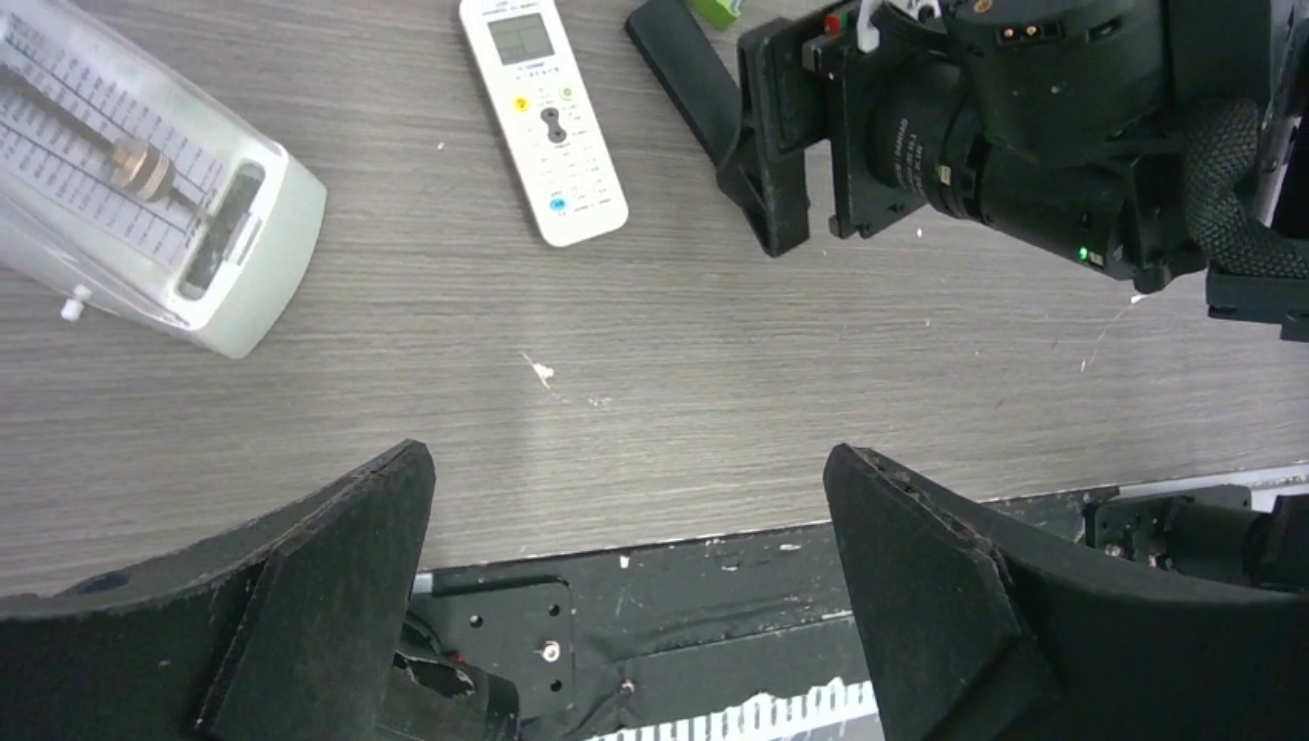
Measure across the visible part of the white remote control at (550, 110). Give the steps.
True size ≈ 4.8 cm
Edges: (502, 128), (586, 97)
Apparent size = sqrt((586 - 502)^2 + (128 - 97)^2) = 90 px
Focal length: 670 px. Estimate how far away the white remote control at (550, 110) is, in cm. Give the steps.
Depth = focal length * true size / apparent size = 670 * 4.8 / 90 = 35.7 cm
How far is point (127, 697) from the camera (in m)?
0.06
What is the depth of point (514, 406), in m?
0.35
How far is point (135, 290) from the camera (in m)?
0.21
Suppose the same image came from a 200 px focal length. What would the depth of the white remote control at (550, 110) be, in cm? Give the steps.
Depth = focal length * true size / apparent size = 200 * 4.8 / 90 = 10.7 cm
